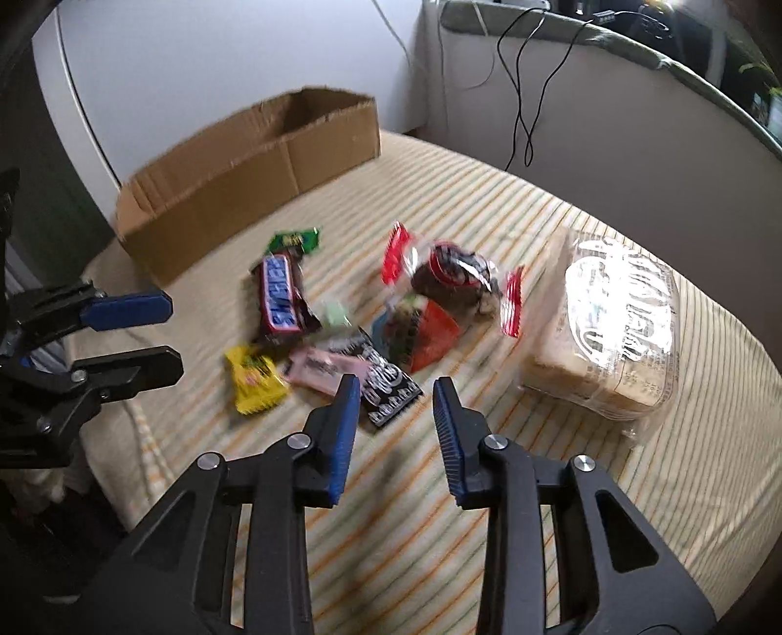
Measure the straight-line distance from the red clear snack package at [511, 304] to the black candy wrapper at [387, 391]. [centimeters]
8.3 centimetres.
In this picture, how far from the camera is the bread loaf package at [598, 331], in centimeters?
12.3 centimetres.
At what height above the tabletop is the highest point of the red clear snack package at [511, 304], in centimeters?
1.6 centimetres.
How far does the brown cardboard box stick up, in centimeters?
6.3 centimetres.
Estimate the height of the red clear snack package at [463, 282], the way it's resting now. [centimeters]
3.1 centimetres.
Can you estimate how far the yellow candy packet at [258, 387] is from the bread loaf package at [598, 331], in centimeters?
17.4 centimetres.
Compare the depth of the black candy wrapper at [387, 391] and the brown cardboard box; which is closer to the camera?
The black candy wrapper.
